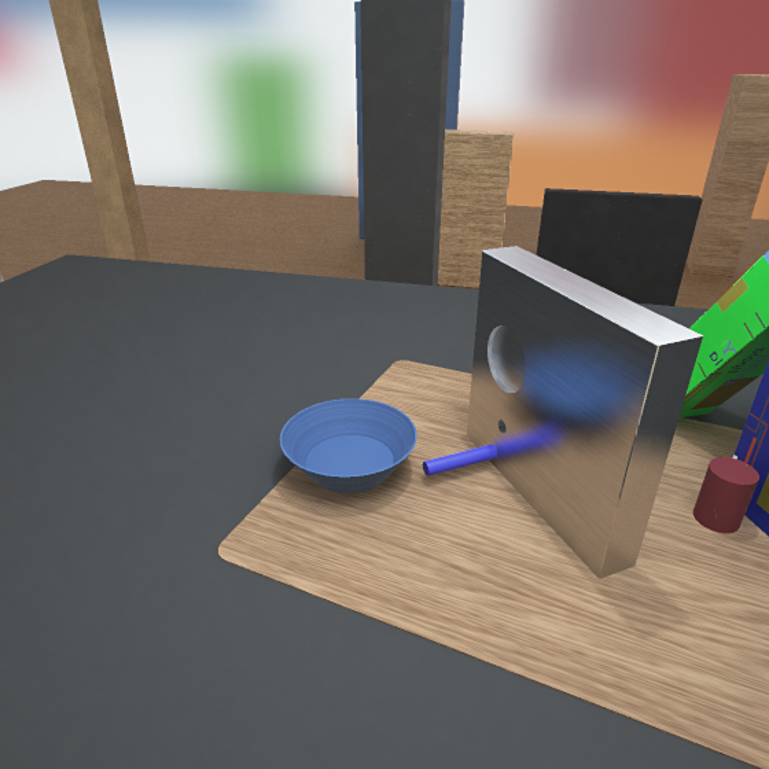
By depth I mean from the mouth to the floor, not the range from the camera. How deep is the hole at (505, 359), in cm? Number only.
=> 0.3
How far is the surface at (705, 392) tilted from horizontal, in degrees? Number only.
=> 58
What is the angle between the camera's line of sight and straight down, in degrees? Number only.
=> 60
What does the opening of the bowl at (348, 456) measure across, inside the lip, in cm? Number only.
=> 9.4
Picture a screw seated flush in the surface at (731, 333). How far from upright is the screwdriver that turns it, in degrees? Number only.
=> 90
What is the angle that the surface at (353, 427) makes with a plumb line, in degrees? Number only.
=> 36
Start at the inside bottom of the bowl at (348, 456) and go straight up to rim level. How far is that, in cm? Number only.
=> 2.3
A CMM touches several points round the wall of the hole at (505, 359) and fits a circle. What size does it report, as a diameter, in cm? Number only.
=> 4.6
